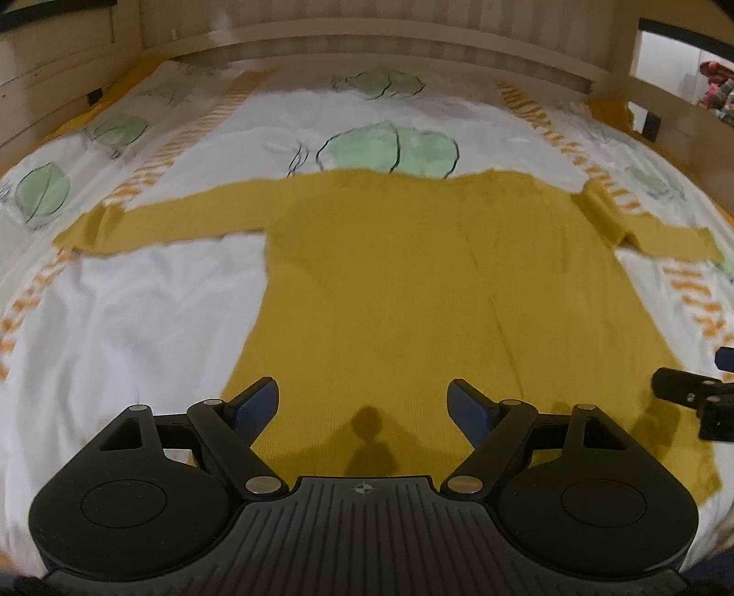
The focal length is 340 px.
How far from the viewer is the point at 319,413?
19.8 centimetres

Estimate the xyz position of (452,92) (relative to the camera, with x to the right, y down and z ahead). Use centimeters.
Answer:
(25.9, -61.8, 81.9)

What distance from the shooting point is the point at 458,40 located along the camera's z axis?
2.828ft

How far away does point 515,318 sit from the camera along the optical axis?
0.835 ft

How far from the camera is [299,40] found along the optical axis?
90.0cm

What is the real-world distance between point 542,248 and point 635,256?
15.7 cm

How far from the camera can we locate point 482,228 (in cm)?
34.4

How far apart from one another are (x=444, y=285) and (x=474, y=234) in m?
0.092

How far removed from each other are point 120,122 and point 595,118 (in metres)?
1.388

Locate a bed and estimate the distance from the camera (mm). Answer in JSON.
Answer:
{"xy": [152, 293], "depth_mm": 271}

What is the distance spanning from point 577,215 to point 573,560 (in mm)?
442

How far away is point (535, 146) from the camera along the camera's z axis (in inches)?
22.11

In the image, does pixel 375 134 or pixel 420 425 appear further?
pixel 375 134

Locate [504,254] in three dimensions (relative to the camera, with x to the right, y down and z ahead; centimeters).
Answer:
(14.0, -5.1, 31.4)

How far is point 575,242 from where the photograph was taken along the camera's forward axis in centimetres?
33.1

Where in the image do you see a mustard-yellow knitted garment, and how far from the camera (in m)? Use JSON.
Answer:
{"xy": [413, 284], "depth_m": 0.282}

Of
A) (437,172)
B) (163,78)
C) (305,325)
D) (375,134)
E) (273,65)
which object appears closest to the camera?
(305,325)

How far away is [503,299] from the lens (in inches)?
10.67

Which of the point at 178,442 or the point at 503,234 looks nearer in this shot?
the point at 178,442
